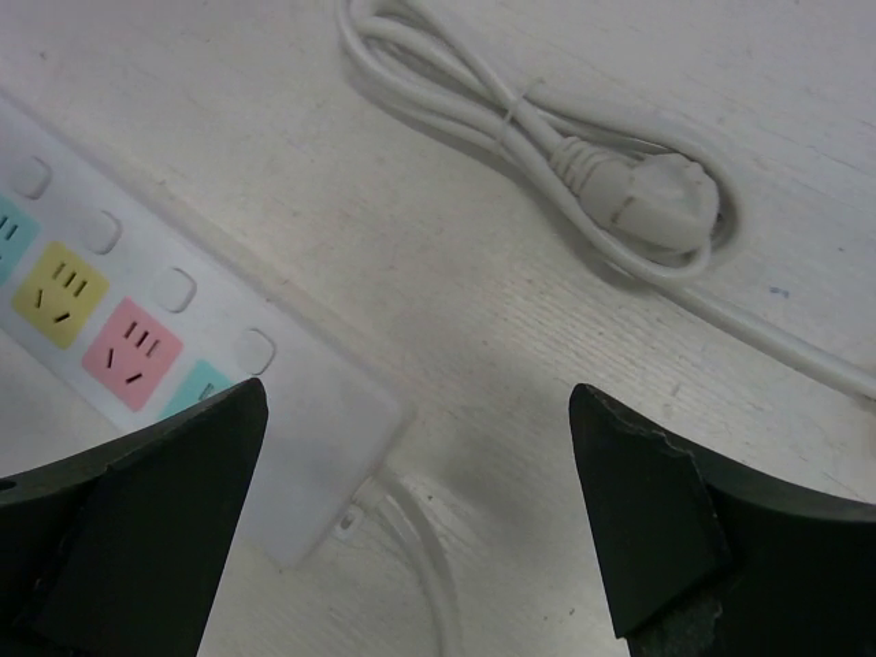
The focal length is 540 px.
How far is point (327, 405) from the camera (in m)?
0.198
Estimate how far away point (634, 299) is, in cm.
21.3
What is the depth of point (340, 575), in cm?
22.4
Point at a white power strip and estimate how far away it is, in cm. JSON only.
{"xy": [129, 314], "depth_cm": 21.2}
